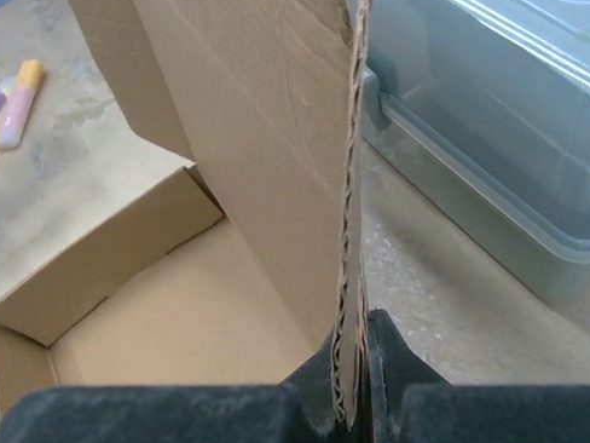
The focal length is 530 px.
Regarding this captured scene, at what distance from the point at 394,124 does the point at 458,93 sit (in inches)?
2.91

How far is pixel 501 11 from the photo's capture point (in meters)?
0.224

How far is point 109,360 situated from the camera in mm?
434

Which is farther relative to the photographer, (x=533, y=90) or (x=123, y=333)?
(x=123, y=333)

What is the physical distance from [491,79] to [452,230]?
0.174m

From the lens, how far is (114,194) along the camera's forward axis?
1.731ft

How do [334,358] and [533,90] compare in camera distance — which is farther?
[533,90]

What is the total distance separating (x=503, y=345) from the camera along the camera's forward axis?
35.2 centimetres

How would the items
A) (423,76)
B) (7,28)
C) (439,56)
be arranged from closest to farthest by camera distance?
(439,56), (423,76), (7,28)

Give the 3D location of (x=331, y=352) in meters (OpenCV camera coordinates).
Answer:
(0.007, 0.026, 0.103)

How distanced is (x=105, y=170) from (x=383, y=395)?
1.678 ft

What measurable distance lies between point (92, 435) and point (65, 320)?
461 mm

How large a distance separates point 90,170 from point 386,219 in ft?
1.007

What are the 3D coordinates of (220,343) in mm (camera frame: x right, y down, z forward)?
(-55, 92, 411)

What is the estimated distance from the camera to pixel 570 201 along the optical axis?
26.2cm

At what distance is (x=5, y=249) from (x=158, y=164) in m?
0.159

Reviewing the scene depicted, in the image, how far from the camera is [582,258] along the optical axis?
25.5 centimetres

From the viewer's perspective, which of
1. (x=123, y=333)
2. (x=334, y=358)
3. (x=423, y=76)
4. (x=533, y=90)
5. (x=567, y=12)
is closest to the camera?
(x=334, y=358)

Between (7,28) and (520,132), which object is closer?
(520,132)

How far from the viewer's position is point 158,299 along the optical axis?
448 millimetres

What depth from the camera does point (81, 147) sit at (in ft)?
1.883

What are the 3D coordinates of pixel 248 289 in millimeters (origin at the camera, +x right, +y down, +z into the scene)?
(-35, 54, 428)

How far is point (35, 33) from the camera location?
707 mm
